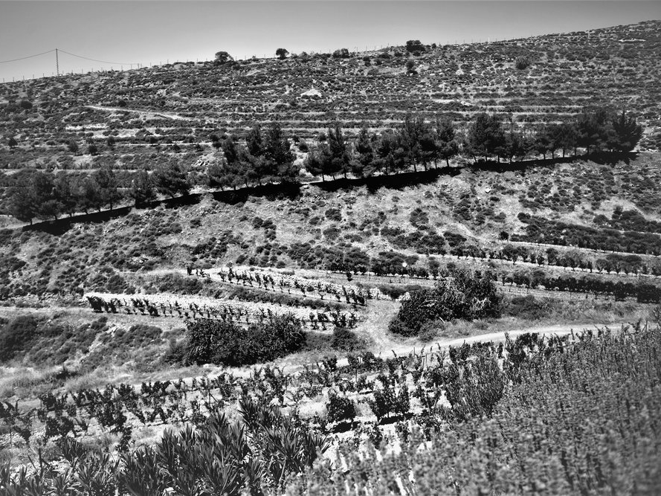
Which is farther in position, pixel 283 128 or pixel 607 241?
pixel 283 128

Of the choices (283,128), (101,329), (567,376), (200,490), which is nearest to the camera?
(200,490)

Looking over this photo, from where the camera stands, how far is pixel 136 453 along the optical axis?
34.8ft

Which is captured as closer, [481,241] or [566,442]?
[566,442]

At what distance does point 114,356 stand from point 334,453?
76.5ft

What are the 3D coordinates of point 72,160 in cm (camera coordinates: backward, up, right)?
(-6364, 1479, -4387)

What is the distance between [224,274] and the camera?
112 ft

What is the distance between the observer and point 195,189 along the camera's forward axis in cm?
4883

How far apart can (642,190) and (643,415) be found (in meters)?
47.6

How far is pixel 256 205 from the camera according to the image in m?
44.2

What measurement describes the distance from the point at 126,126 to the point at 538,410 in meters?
86.6

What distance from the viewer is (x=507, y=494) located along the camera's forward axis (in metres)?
7.19

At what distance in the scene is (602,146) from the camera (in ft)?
163

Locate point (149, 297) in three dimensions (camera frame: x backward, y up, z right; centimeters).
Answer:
(-3397, -443, -1642)

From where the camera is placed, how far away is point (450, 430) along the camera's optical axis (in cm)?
1007

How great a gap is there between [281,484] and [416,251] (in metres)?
27.7

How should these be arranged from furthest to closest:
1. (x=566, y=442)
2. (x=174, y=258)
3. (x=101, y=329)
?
(x=174, y=258) > (x=101, y=329) > (x=566, y=442)

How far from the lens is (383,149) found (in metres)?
48.2

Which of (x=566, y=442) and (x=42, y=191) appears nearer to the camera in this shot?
(x=566, y=442)

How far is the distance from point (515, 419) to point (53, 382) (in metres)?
26.7

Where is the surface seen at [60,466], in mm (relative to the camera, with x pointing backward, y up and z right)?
(-12698, -7410, -9159)

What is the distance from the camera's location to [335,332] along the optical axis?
81.5 ft

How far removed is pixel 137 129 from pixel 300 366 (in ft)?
240
